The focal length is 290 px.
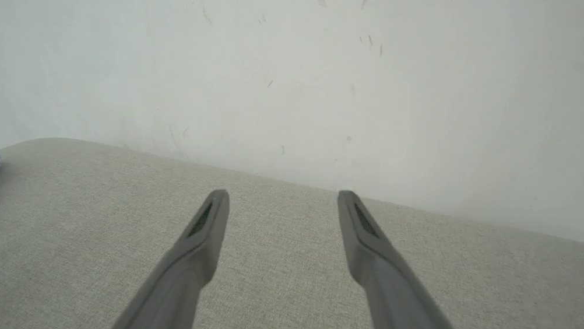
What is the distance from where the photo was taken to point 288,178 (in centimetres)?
60.1

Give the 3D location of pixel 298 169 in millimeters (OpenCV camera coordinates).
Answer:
(12, 11, 584)

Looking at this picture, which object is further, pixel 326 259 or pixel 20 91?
pixel 20 91

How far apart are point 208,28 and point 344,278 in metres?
0.458

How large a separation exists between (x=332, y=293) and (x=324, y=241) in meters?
0.069

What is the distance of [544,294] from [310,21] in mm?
451

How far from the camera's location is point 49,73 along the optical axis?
671 millimetres

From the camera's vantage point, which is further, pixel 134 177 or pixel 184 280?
pixel 134 177

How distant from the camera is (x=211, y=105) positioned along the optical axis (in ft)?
1.882

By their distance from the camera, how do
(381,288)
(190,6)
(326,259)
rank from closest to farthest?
(381,288) → (326,259) → (190,6)

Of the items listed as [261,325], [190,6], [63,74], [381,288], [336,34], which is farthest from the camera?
[63,74]

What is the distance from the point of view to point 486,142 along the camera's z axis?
45.3cm

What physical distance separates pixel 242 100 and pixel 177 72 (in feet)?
0.480

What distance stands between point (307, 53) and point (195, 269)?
0.447m

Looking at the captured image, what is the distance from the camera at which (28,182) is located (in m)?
0.393

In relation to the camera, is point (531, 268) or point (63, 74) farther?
point (63, 74)

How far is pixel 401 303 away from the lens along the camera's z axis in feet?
0.218

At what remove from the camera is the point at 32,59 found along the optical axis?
665 millimetres

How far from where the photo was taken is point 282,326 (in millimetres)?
233

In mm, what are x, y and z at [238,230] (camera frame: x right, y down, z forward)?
(-63, 77, 331)

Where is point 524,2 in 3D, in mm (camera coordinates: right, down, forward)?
(296, -207, 356)

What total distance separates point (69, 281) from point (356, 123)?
0.440m

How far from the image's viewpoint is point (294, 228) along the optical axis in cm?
34.3
